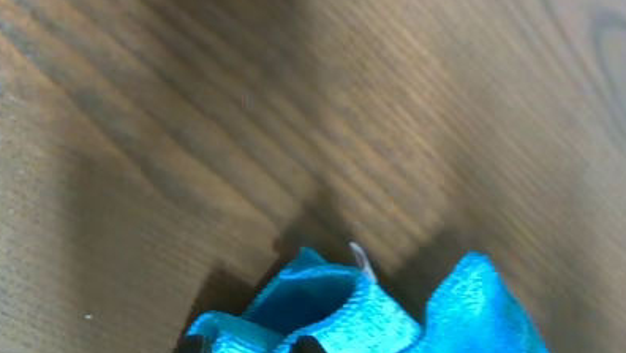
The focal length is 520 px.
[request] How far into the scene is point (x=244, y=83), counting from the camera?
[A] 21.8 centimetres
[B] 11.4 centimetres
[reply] A
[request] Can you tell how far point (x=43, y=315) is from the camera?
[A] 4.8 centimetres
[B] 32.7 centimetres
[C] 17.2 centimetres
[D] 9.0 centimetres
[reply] C
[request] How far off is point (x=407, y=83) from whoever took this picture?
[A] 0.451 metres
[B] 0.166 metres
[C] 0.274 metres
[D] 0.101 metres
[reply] C
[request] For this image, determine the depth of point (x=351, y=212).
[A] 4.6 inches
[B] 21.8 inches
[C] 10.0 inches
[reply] C
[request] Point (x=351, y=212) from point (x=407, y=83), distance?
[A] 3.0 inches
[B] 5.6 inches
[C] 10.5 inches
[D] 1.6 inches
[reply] A
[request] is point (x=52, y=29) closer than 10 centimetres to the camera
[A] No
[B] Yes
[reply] A
